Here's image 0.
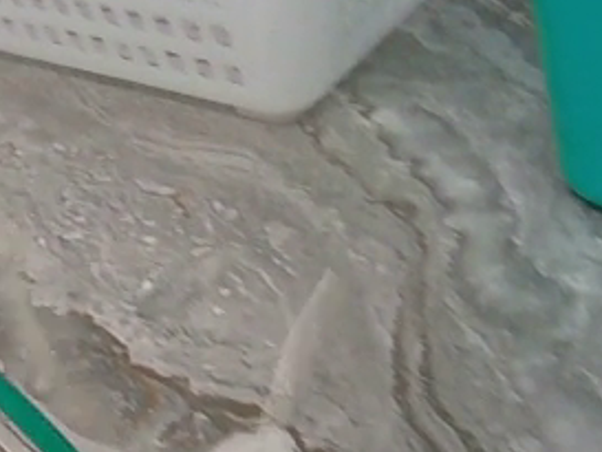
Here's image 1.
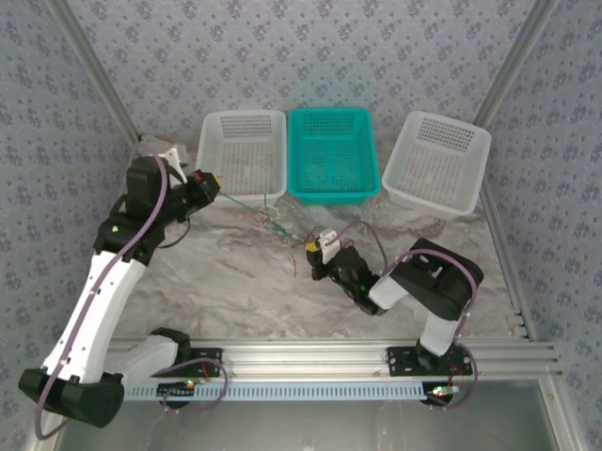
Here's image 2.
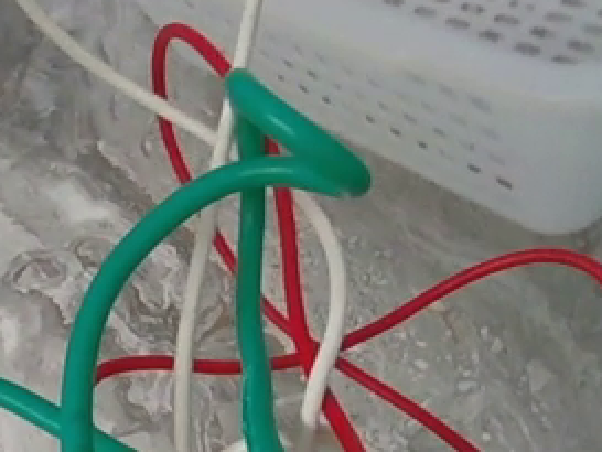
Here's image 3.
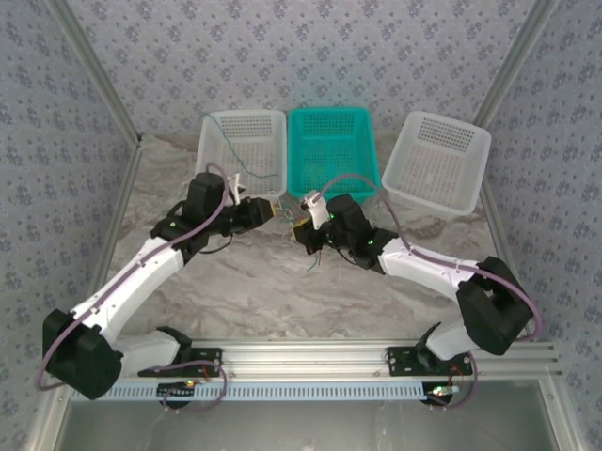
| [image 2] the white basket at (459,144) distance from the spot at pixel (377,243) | 5.6 cm. |
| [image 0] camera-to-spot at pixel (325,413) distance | 18.4 cm. |
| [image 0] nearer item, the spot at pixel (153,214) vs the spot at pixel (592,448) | The spot at pixel (592,448). |
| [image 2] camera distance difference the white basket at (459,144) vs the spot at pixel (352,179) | 19.2 cm. |
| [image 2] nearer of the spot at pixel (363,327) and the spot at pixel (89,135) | The spot at pixel (363,327). |
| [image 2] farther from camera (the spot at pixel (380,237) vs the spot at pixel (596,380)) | The spot at pixel (380,237). |
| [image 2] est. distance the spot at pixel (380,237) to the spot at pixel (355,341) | 4.7 cm. |
